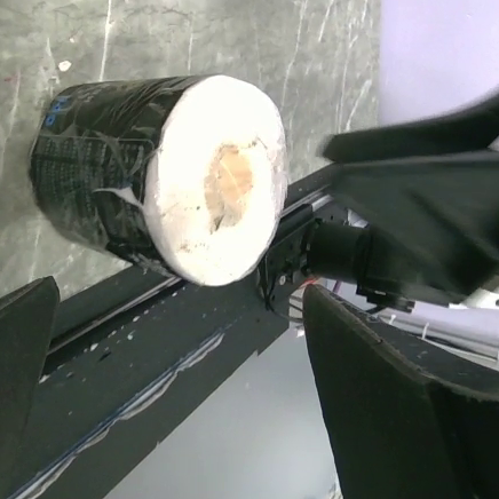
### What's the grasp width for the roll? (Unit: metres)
0.088 m.

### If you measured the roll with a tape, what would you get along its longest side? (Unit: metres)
0.135 m.

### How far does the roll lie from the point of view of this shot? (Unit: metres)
0.180 m.

